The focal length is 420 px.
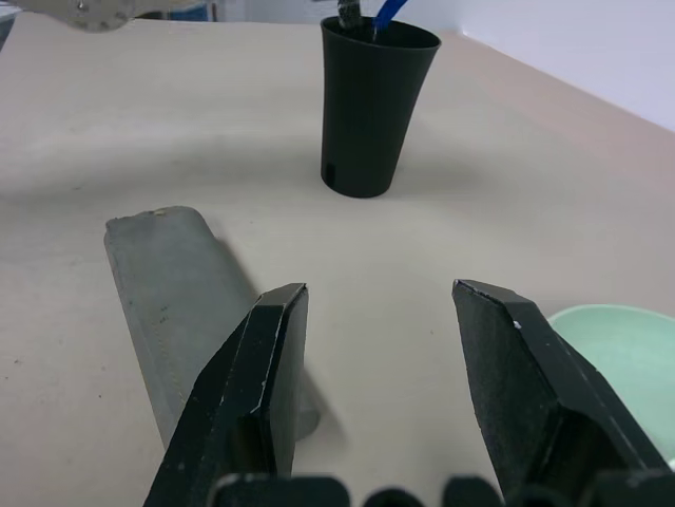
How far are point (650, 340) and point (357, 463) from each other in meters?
0.172

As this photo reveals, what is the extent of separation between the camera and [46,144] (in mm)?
326

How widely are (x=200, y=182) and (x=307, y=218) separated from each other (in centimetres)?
8.6

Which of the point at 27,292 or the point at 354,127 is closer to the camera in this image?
the point at 27,292

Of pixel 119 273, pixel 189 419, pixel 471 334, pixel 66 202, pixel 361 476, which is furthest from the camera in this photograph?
pixel 66 202

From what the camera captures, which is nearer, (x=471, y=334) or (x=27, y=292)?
(x=471, y=334)

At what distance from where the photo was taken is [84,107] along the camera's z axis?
1.245 feet

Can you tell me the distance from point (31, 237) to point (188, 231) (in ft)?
0.333

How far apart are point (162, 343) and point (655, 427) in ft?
0.756

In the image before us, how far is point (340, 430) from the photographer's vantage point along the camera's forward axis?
0.178 metres

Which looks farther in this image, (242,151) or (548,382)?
(242,151)

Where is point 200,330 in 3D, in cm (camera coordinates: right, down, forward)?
(-5.7, 3.3, 18.3)

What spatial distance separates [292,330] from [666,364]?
0.765 ft

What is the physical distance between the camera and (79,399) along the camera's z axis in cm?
17.6

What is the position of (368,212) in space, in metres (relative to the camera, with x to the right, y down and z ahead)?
(0.028, -0.031, 0.306)

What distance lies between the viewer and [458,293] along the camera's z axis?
101 millimetres

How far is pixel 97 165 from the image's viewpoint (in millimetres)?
311

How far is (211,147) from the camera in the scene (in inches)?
13.74

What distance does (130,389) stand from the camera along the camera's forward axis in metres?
0.182

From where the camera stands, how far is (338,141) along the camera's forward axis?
11.80 inches

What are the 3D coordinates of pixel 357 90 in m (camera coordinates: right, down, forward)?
(0.017, -0.106, 0.267)

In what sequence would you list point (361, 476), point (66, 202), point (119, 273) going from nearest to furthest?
1. point (361, 476)
2. point (119, 273)
3. point (66, 202)

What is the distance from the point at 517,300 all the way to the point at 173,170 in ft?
0.963
